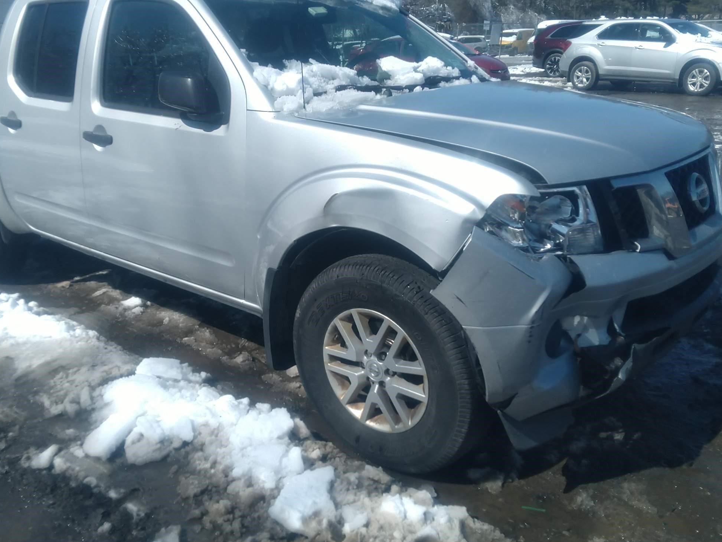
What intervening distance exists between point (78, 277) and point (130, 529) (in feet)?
10.4

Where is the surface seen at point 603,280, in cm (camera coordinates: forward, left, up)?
(263, -82, -3)

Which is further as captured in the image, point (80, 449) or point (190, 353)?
point (190, 353)

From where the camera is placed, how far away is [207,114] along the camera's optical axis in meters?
3.36

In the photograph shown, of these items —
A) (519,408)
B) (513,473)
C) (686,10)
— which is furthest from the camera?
(686,10)

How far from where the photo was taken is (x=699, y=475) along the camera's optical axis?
315 centimetres

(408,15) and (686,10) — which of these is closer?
(408,15)

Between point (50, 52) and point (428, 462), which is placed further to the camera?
point (50, 52)

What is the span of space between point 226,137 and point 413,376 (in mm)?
1341

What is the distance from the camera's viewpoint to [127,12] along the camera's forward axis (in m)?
3.86

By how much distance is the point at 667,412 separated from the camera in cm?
361

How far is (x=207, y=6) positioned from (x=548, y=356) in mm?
2220

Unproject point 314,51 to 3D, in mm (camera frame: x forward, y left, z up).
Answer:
(3762, 233, 1104)

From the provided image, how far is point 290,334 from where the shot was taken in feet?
11.3

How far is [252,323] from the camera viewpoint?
4.72 metres

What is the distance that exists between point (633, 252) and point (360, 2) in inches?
89.2

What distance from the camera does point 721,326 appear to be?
4.48 meters

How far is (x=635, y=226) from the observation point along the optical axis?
2.84 meters

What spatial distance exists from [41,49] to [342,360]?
2.76 meters

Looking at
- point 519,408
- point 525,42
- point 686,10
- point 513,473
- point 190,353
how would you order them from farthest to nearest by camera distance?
1. point 686,10
2. point 525,42
3. point 190,353
4. point 513,473
5. point 519,408

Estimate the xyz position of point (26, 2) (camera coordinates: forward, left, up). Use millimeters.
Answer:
(4534, 2071, 1664)

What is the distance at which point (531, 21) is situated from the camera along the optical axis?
175 feet

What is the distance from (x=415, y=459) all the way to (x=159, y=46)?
7.64 feet
